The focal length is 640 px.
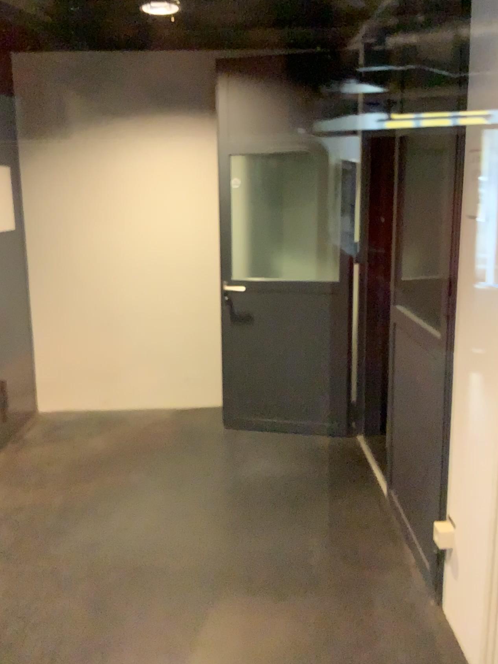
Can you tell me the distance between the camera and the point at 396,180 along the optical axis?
302cm

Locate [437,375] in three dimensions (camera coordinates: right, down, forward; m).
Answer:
(0.71, 0.16, 2.41)

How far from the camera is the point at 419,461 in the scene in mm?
2657

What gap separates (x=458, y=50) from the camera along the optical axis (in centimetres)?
215

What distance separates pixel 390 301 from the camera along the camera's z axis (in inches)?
127

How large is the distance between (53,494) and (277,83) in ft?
9.30

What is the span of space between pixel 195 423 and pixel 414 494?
208 centimetres

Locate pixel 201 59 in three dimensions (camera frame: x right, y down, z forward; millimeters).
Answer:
(-330, -1882, 4321)

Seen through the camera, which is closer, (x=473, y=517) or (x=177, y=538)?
(x=473, y=517)

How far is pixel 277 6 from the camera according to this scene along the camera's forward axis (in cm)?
325

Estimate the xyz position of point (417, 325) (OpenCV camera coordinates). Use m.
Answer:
(0.73, -0.03, 2.76)

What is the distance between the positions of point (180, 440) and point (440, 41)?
2.85 metres

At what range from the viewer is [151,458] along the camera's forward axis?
12.8ft

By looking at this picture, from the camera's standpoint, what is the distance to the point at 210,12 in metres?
3.34

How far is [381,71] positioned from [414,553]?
225cm

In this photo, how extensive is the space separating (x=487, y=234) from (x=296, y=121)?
7.66ft

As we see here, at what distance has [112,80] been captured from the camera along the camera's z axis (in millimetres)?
4346

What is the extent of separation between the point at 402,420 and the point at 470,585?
41.1 inches

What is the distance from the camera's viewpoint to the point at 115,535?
309 cm
